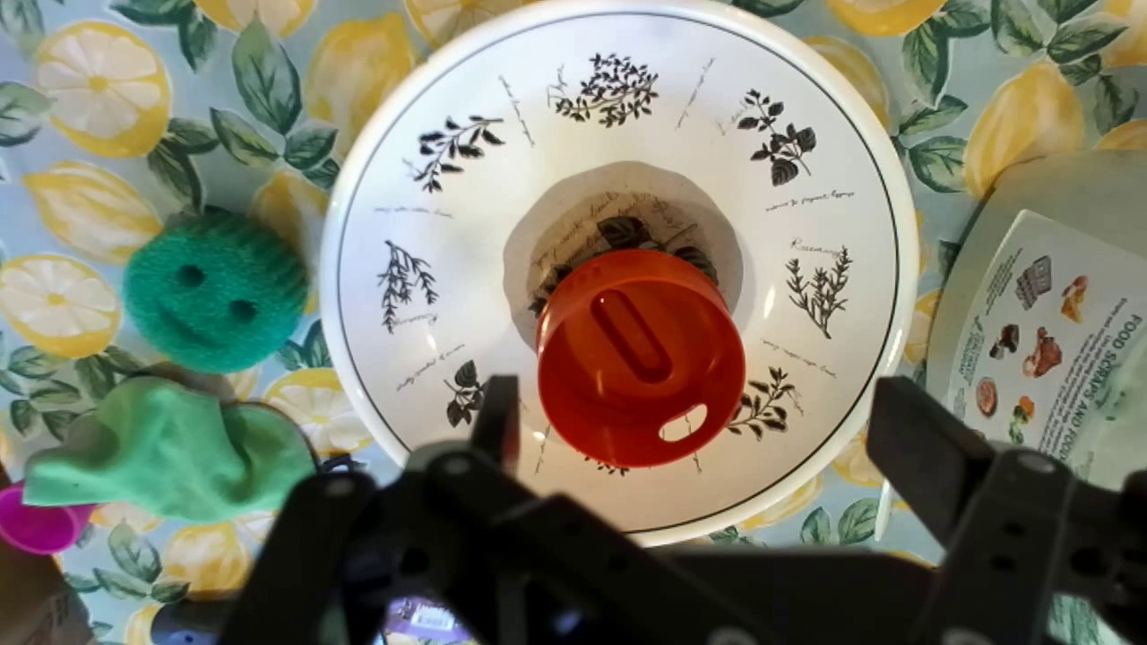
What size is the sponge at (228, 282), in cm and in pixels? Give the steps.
Real size ≈ 10.4 cm
Edges: (152, 346), (282, 238)
Apparent size = √((282 - 152)² + (346 - 238)²) = 169 px
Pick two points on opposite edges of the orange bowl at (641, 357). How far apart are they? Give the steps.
Real size ≈ 13.0 cm
Edges: (633, 248), (647, 468)
Apparent size = √((647 - 633)² + (468 - 248)²) = 220 px
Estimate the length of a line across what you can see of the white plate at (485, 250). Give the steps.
Real size ≈ 31.8 cm
Edges: (345, 163), (900, 345)
Apparent size = √((900 - 345)² + (345 - 163)²) = 584 px
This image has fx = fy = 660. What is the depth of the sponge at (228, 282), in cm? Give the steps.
Distance = focal length × real size / apparent size = 660 × 10.4 / 169 = 40.6 cm
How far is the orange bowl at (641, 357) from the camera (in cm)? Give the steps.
Distance = focal length × real size / apparent size = 660 × 13.0 / 220 = 39.0 cm
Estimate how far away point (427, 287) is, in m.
0.410
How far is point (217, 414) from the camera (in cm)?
44.9
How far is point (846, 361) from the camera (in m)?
0.399
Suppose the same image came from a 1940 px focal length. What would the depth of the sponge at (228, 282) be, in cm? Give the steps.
Distance = focal length × real size / apparent size = 1940 × 10.4 / 169 = 119.4 cm
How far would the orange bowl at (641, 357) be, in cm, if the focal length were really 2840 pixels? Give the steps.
Distance = focal length × real size / apparent size = 2840 × 13.0 / 220 = 167.8 cm
